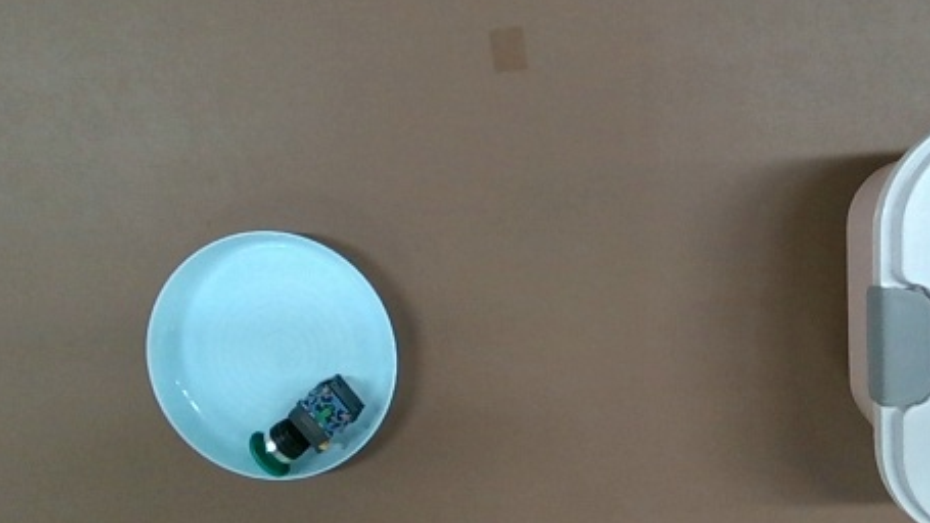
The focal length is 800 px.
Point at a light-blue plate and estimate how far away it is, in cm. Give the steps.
Pixel: (266, 315)
Endpoints: (148, 355), (395, 355)
Apparent size = 395 - 148 = 247 px
Actual size: about 18.3 cm
Distance from the camera = focal length * actual size / apparent size = 800 * 18.3 / 247 = 59.3 cm
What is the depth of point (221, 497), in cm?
60.9
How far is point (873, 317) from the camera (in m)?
0.421
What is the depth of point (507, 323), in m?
0.579
